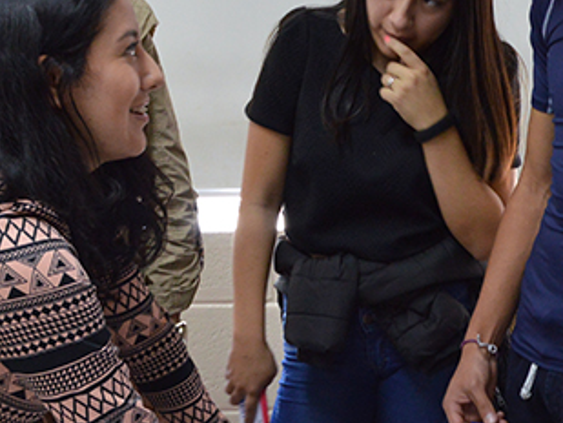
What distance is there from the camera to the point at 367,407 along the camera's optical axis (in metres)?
1.76

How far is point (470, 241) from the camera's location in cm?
168

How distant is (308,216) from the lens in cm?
176

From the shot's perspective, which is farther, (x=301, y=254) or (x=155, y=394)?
(x=301, y=254)

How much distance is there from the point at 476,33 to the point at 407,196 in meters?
0.29

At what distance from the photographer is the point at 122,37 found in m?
1.19

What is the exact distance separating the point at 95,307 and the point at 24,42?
287 millimetres

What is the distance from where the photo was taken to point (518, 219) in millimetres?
1577

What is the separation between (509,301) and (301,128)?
0.46m

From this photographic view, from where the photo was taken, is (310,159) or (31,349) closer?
(31,349)

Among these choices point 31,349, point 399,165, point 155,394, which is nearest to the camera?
point 31,349

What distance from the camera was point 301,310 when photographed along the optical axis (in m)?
1.71

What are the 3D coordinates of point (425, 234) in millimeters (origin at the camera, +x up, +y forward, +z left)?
(-37, 1700, -236)

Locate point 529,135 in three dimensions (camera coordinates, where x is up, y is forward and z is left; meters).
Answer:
(0.12, 1.57, -0.38)

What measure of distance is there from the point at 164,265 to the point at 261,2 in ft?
2.88

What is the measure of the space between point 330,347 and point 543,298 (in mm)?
381

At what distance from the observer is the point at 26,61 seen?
115 cm

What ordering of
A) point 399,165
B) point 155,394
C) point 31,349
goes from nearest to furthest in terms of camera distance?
point 31,349 → point 155,394 → point 399,165

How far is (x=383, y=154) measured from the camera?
1694 millimetres

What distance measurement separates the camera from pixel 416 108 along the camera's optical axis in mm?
1645

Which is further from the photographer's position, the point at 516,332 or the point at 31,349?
the point at 516,332

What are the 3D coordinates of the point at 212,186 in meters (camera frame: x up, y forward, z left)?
(0.06, 2.59, 0.16)

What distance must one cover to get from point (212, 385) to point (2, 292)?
1.54 metres
